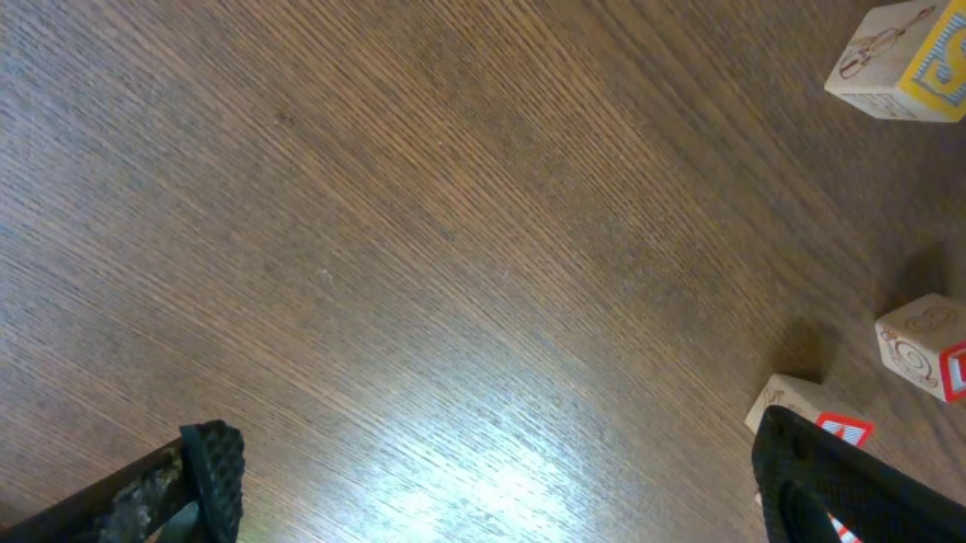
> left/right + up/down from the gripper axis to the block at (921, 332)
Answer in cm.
right: 19.1 cm and down: 4.4 cm
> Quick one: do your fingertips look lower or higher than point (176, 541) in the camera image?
higher
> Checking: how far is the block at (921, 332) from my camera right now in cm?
around 21.1 cm
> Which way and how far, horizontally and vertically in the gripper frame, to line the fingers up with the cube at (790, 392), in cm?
right: 14.4 cm and down: 7.8 cm
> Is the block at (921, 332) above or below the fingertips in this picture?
above
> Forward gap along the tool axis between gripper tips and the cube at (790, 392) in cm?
around 10.9 cm
